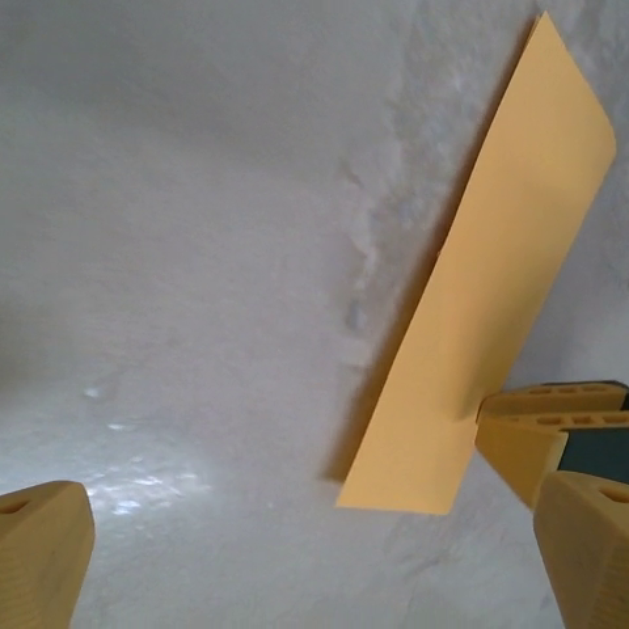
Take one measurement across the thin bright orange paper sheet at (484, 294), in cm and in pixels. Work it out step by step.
True size ≈ 20.9 cm
Opposite edges: (392, 508), (581, 73)
Size in pixels = √((581 - 392)² + (508 - 73)²) = 474 px
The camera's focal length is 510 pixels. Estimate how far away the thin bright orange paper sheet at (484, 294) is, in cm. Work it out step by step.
Depth = focal length × true size / size in pixels = 510 × 20.9 / 474 = 22.5 cm
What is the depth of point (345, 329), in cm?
17.1
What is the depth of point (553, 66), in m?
0.21
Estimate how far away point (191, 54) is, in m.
0.12
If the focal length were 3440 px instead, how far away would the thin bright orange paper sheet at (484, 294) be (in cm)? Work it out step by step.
Depth = focal length × true size / size in pixels = 3440 × 20.9 / 474 = 151.7 cm
